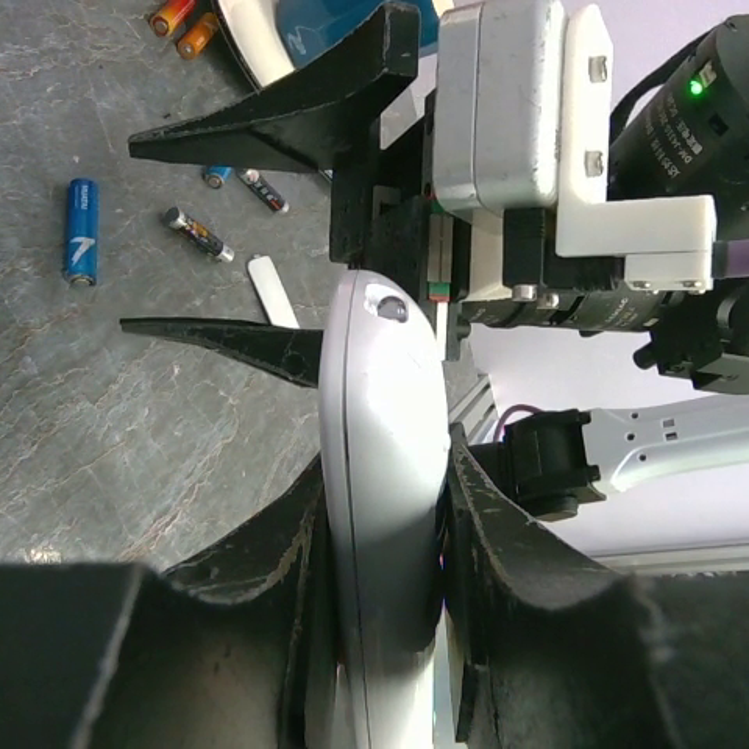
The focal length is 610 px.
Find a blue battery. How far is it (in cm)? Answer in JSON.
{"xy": [83, 194], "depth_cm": 24.0}
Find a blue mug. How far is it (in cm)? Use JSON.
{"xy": [311, 27], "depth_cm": 41.7}
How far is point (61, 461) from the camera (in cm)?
21.8
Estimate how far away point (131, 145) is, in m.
0.221
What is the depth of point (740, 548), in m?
0.853
